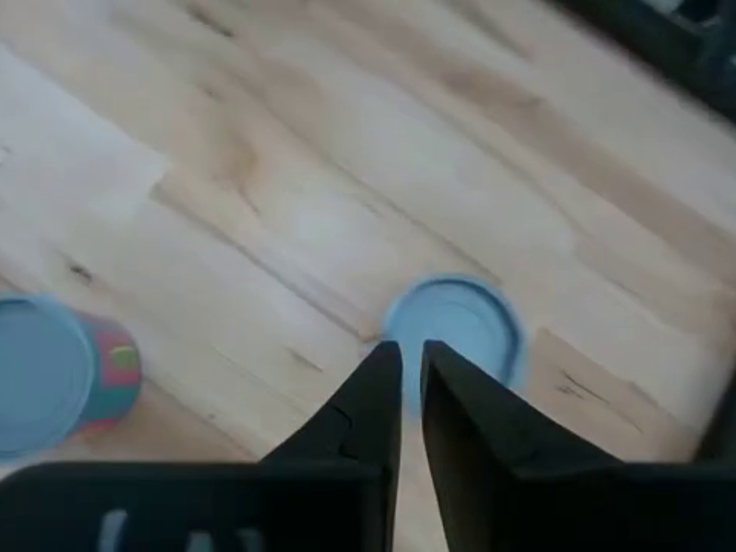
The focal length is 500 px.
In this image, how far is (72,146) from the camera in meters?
0.261

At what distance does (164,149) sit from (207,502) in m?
0.268

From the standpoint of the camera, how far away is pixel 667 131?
31.4 centimetres

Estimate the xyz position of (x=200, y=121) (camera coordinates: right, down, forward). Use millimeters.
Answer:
(-93, -85, 273)

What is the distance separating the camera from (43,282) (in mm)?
245

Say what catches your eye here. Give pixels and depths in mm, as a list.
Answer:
- blue-topped can [19,377]: 183 mm

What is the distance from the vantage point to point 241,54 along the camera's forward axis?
11.21 inches

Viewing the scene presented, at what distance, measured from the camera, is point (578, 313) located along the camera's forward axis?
0.280m

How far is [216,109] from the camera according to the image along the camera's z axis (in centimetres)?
27.6

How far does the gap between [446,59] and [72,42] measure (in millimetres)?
215

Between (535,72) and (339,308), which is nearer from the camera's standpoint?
(339,308)

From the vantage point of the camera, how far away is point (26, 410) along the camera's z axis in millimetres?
181

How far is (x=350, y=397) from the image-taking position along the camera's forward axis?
76mm

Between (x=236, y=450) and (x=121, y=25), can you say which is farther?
(x=121, y=25)

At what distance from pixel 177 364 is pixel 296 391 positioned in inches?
2.40

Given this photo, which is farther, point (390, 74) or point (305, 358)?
point (390, 74)

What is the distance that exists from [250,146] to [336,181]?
5.1cm

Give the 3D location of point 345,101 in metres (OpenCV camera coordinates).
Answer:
(-0.013, -0.101, 0.287)
